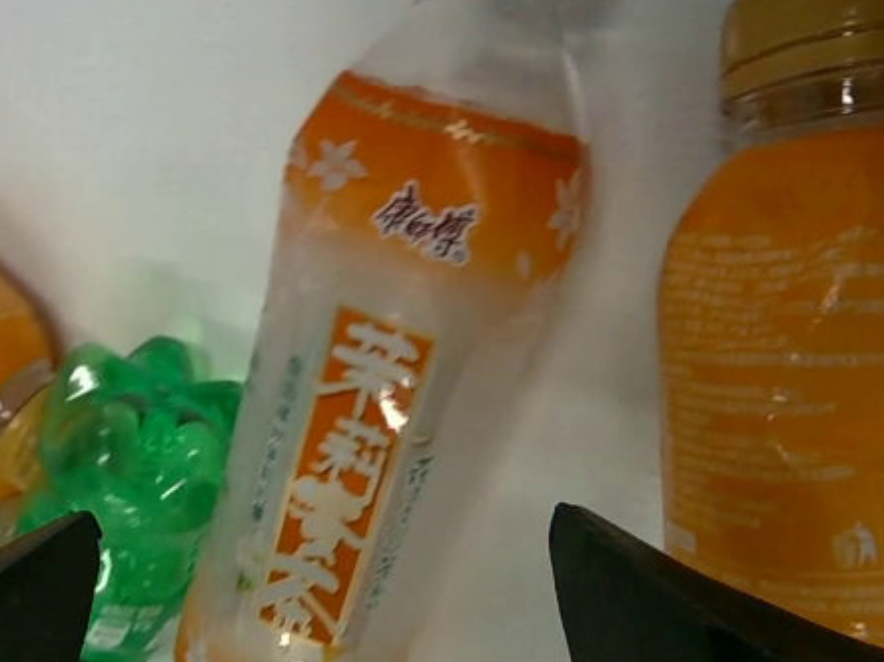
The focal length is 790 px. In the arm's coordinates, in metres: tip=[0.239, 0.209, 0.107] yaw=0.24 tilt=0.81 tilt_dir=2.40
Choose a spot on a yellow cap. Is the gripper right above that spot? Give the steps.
Yellow cap: pixel (881, 0)
Where the gripper would land: (377, 497)
Gap right in the picture ~ 0.080 m
Gap up in the picture ~ 0.087 m
Picture right, in the arm's axes = (cos(yaw), sin(yaw)) = (cos(0.24), sin(0.24)) = (0.971, 0.238)
Picture up, in the arm's axes = (-sin(yaw), cos(yaw)) = (-0.238, 0.971)
Move = gap right * picture right + gap up * picture up = 0.080 * (0.971, 0.238) + 0.087 * (-0.238, 0.971) = (0.057, 0.104) m
New position = tip + move = (0.239, 0.209) + (0.057, 0.104) = (0.296, 0.313) m
Length of the move = sqrt(0.057**2 + 0.104**2) = 0.119 m
Lined up (within 0.02 m)? 0.119 >= 0.02, so no
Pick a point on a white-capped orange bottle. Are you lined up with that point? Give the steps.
White-capped orange bottle: pixel (434, 176)
Where the gripper would land: (377, 497)
Gap right in the picture ~ 0.014 m
Gap up in the picture ~ 0.063 m
Picture right, in the arm's axes = (cos(yaw), sin(yaw)) = (cos(0.24), sin(0.24)) = (0.971, 0.238)
Picture up, in the arm's axes = (-sin(yaw), cos(yaw)) = (-0.238, 0.971)
Move = gap right * picture right + gap up * picture up = 0.014 * (0.971, 0.238) + 0.063 * (-0.238, 0.971) = (-0.001, 0.065) m
New position = tip + move = (0.239, 0.209) + (-0.001, 0.065) = (0.238, 0.274) m
Length of the move = sqrt((-0.001)**2 + 0.065**2) = 0.065 m
Lined up (within 0.02 m)? 0.065 >= 0.02, so no
